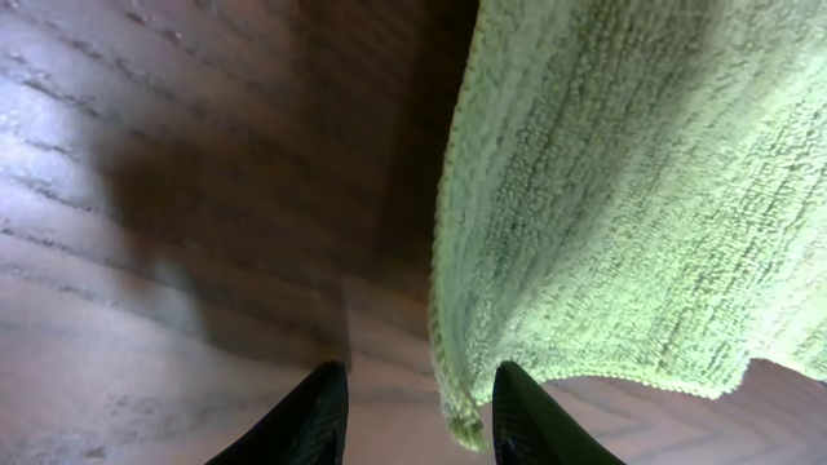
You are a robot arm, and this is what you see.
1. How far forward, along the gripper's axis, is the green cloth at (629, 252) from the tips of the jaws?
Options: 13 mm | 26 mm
26 mm
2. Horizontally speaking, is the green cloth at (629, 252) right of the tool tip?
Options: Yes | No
Yes
